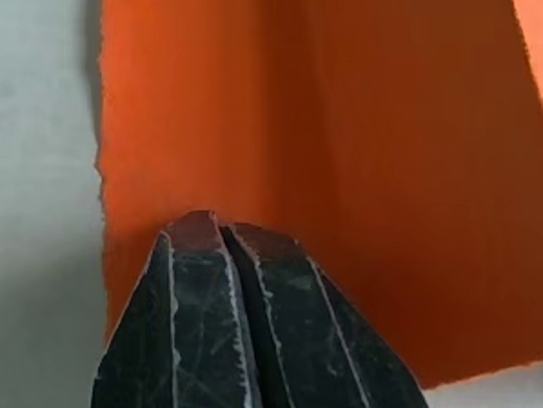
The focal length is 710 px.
**between the spot at pixel [249, 68] and the spot at pixel [522, 352] which is further from camera
Use a full sentence.**
Comparing the spot at pixel [522, 352] and the spot at pixel [249, 68], the more distant object is the spot at pixel [249, 68].

**Are the camera and the spot at pixel [536, 180] separated by more than 200 millimetres?**
No

**Which of these two is further from the camera: the spot at pixel [273, 271], the spot at pixel [295, 60]? Use a full sentence.**
Between the spot at pixel [273, 271] and the spot at pixel [295, 60], the more distant from the lens is the spot at pixel [295, 60].

**how far away is the spot at pixel [229, 269] from the camera in this shot
(Unit: millimetres) A rough figure will do. Use a full sentence.**
From where the picture was taken, the spot at pixel [229, 269] is about 79 millimetres away.

**Tell me how far into the scene the spot at pixel [242, 214] sits, measured from the camera. (Unit: millimetres) A rough figure will do. Use a full sentence.**
The spot at pixel [242, 214] is at a depth of 109 millimetres.

